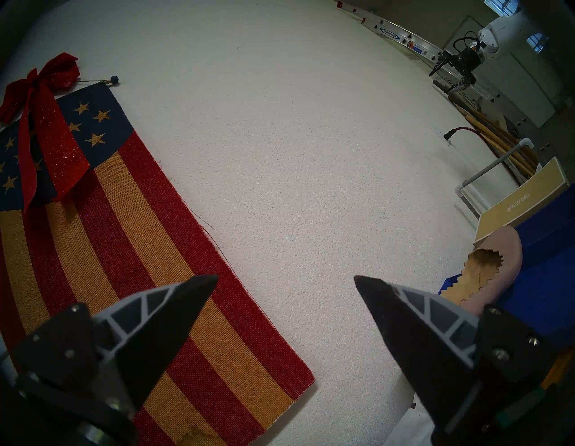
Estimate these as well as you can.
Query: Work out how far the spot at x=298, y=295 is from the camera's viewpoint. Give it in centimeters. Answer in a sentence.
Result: In camera coordinates, the spot at x=298, y=295 has a depth of 34.9 cm.
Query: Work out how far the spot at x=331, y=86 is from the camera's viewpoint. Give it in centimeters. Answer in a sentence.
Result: In this image, the depth of the spot at x=331, y=86 is roughly 75.0 cm.
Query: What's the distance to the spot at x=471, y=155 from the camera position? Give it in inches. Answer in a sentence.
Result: The spot at x=471, y=155 is at a depth of 39.4 in.
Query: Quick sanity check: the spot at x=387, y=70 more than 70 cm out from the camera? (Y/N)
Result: Y
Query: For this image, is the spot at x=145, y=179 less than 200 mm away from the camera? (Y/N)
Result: N
